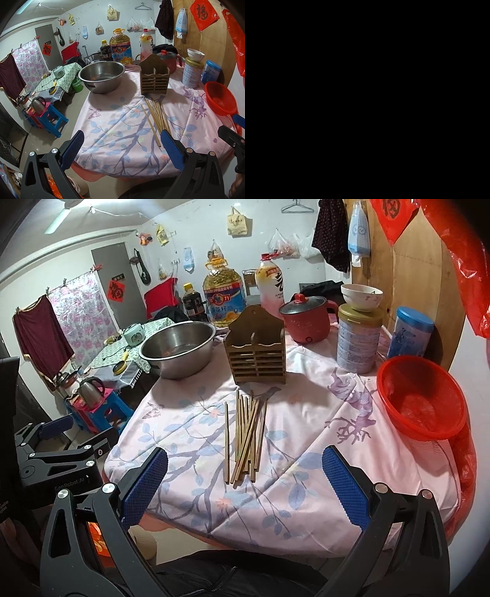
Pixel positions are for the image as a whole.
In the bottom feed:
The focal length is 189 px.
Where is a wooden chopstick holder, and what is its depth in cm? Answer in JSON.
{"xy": [256, 352], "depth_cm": 44.8}
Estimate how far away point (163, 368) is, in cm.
53.0
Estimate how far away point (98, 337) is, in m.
1.911
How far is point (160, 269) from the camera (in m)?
2.370
